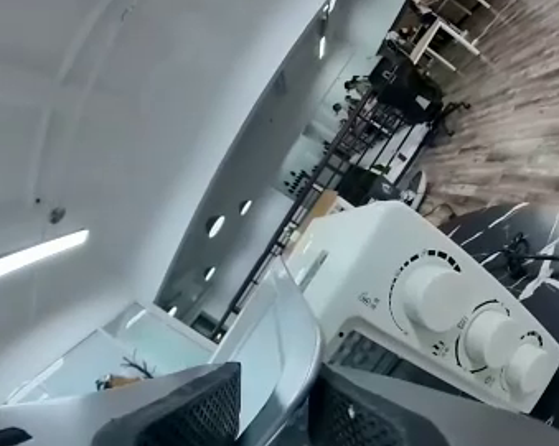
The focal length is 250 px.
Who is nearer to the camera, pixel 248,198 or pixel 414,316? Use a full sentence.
Comparing how far pixel 248,198 and pixel 414,316 are from the camera, the nearer is pixel 414,316.
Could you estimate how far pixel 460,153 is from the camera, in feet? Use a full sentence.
From where the picture was taken, pixel 460,153 is about 6.3 feet away.
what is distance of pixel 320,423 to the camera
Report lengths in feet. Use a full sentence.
From the lens, pixel 320,423 is about 0.3 feet away.
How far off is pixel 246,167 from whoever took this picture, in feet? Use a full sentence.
Seen from the camera, pixel 246,167 lies at a depth of 14.2 feet.
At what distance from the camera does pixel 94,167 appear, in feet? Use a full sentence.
In camera coordinates, pixel 94,167 has a depth of 9.1 feet.
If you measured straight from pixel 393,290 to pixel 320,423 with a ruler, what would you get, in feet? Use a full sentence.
The actual distance between pixel 393,290 and pixel 320,423 is close to 0.3 feet.
